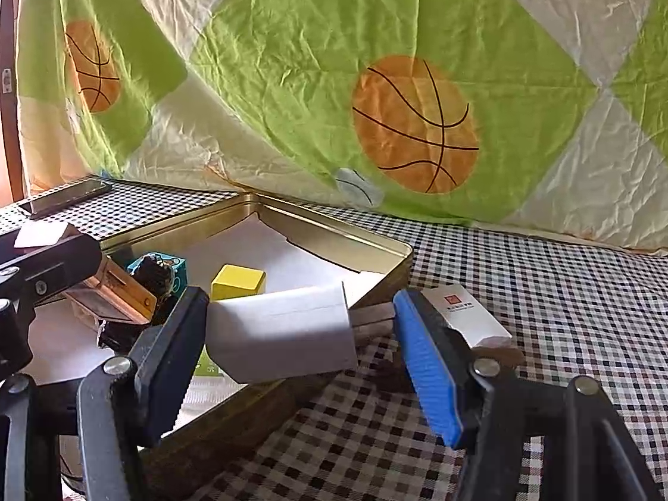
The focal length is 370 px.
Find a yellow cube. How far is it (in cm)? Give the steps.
Position in the image: (235, 282)
Opposite edges: (210, 283), (265, 276)
Span in pixels = √((265 - 210)² + (283 - 276)²) = 55 px
Real span ≈ 3.4 cm
Depth = focal length × real span / span in pixels = 370 × 3.4 / 55 = 22.9 cm
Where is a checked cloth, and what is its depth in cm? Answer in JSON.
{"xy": [593, 324], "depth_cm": 23.8}
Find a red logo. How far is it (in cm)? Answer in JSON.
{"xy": [453, 300], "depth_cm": 25.6}
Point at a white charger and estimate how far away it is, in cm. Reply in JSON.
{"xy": [284, 334], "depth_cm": 10.4}
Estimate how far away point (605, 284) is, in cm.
29.3
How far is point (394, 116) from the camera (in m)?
0.404
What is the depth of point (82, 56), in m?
0.503
